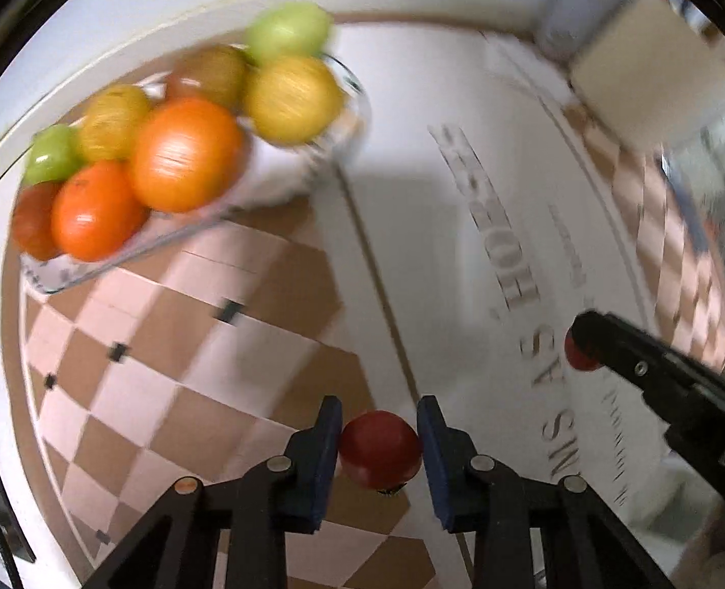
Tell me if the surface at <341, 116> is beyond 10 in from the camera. No
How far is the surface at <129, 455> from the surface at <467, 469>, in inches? 8.0 in
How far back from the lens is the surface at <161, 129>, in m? 0.121 m
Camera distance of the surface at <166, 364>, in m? 0.159 m
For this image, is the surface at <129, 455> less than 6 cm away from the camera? No
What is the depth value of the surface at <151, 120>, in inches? 4.8 in
